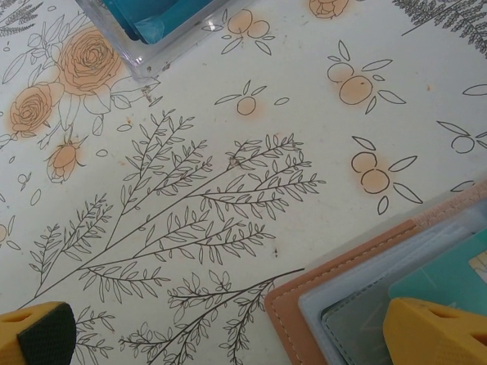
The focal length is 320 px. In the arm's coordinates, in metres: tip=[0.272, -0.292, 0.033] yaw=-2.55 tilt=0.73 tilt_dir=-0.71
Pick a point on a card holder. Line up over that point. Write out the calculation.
Card holder: at (305, 355)
Going straight down, the gripper lands at: (245, 309)
Offset right in the image ≈ 0.020 m
Offset up in the image ≈ -0.015 m
Image right, in the arm's axes = (cos(yaw), sin(yaw)) = (cos(-2.55), sin(-2.55)) = (-0.830, -0.558)
Image up, in the arm's axes = (-sin(yaw), cos(yaw)) = (0.558, -0.830)
Move = offset right · image right + offset up · image up = 0.020 · (-0.830, -0.558) + (-0.015) · (0.558, -0.830) = (-0.025, 0.001) m
Target = tip + move = (0.272, -0.292) + (-0.025, 0.001) = (0.247, -0.291) m
Distance to move = √((-0.025)² + 0.001²) = 0.025 m
Already lined up (within 0.02 m)? 0.025 ≥ 0.02, so no
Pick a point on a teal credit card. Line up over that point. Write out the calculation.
Teal credit card: at (453, 280)
Going straight down, the gripper lands at: (245, 309)
Offset right in the image ≈ 0.065 m
Offset up in the image ≈ 0.008 m
Image right, in the arm's axes = (cos(yaw), sin(yaw)) = (cos(-2.55), sin(-2.55)) = (-0.830, -0.558)
Image up, in the arm's axes = (-sin(yaw), cos(yaw)) = (0.558, -0.830)
Move = offset right · image right + offset up · image up = 0.065 · (-0.830, -0.558) + 0.008 · (0.558, -0.830) = (-0.049, -0.043) m
Target = tip + move = (0.272, -0.292) + (-0.049, -0.043) = (0.223, -0.335) m
Distance to move = √((-0.049)² + (-0.043)²) = 0.065 m
Already lined up (within 0.02 m)? 0.065 ≥ 0.02, so no
